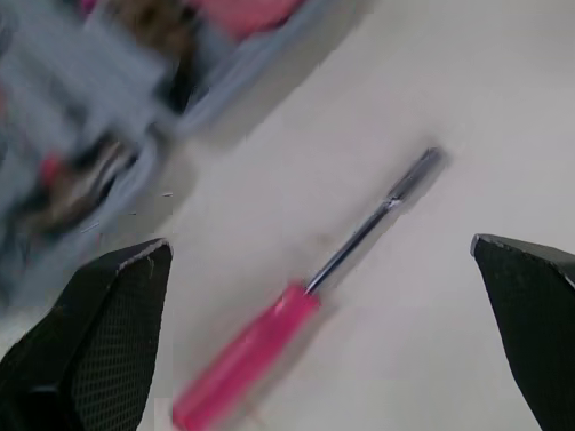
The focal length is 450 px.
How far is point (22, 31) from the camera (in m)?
0.225
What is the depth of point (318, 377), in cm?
20.1
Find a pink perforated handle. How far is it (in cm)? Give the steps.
Location: (248, 358)
Endpoints: (180, 430), (307, 294)
Size in the image = √((307 - 180)² + (430 - 294)²) = 186 px
True size ≈ 8.4 cm
Distance = focal length × true size / size in the image = 450 × 8.4 / 186 = 20.3 cm
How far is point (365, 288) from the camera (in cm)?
20.0
